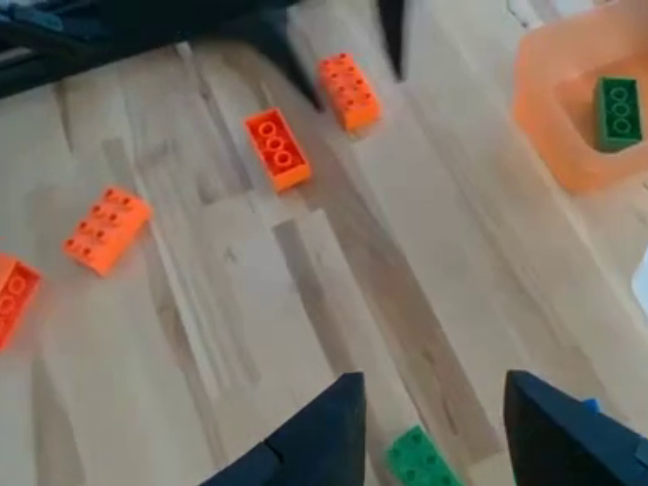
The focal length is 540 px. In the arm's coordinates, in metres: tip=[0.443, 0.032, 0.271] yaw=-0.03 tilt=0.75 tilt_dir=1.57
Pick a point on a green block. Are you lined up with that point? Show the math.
Green block: pixel (428, 476)
Going straight down, the gripper lands at: (419, 480)
Gap right in the image ~ 0.006 m
Gap up in the image ~ 0.002 m
Image right, in the arm's axes = (cos(yaw), sin(yaw)) = (cos(-0.03), sin(-0.03)) = (1.000, -0.030)
Image up, in the arm's axes = (-sin(yaw), cos(yaw)) = (0.030, 1.000)
Move = gap right * image right + gap up * image up = 0.006 * (1.000, -0.030) + 0.002 * (0.030, 1.000) = (0.006, 0.002) m
New position = tip + move = (0.443, 0.032) + (0.006, 0.002) = (0.449, 0.034) m
Distance to move = sqrt(0.006**2 + 0.002**2) = 0.006 m
Lined up (within 0.02 m)? 0.006 < 0.02, so yes
